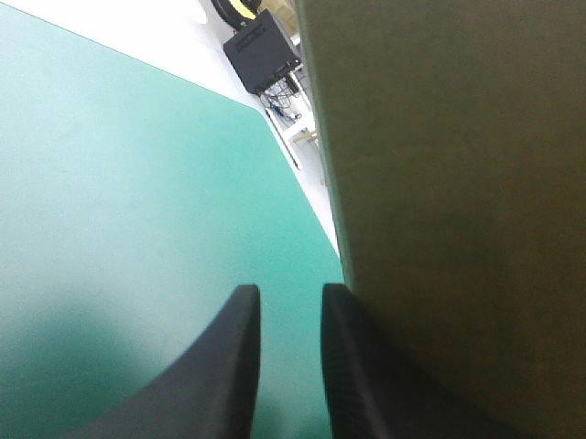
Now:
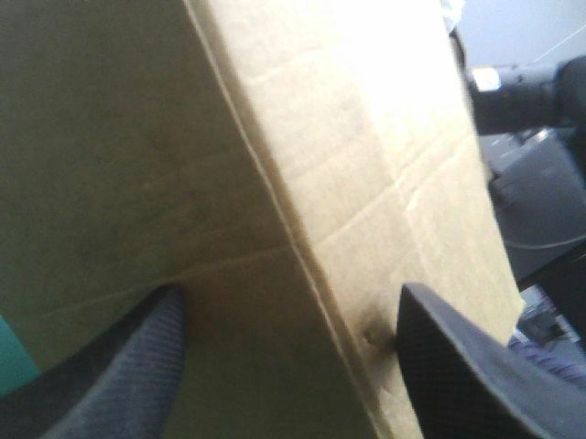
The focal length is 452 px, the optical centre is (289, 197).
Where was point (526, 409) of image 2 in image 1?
on the gripper
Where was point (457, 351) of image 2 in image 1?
on the gripper
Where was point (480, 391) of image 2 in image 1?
on the gripper
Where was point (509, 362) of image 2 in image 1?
on the gripper
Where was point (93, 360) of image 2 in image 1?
on the gripper
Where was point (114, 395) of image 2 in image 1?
on the gripper
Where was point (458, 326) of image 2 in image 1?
on the gripper
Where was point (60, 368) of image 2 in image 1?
on the gripper
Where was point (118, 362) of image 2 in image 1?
on the gripper
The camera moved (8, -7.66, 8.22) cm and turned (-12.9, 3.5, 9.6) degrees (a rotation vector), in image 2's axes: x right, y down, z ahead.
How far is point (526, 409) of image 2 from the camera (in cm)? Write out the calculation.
Match in image 1: it moves with the camera, so can't triangulate
Estimated depth ~ 6.5 cm
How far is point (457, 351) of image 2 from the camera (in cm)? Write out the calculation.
Match in image 1: it moves with the camera, so can't triangulate
Estimated depth ~ 8.4 cm
